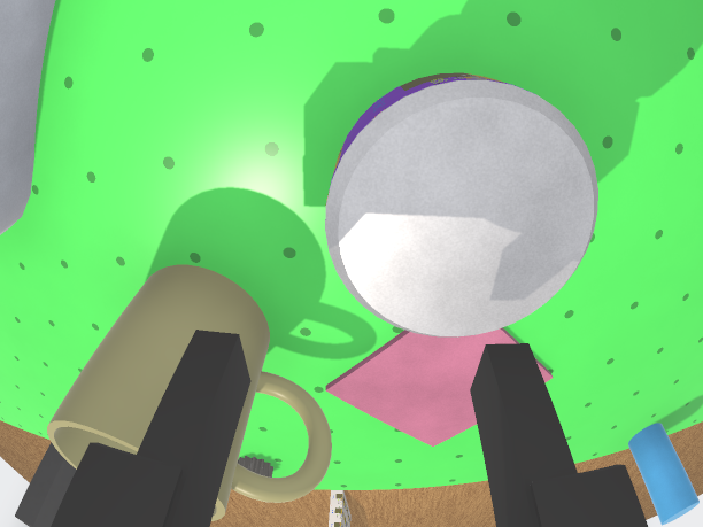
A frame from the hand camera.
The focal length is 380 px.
### Give me the direct distance from the can @ (460, 204) to pixel (207, 269). [metres] Digits only.
0.109

### I need to know: is the mug @ (149, 363) over 0.2 m from the camera? Reply YES or NO.
NO

### Check whether the distance from the camera to pixel (393, 181) exceeds 0.2 m. Reply YES or NO.
NO

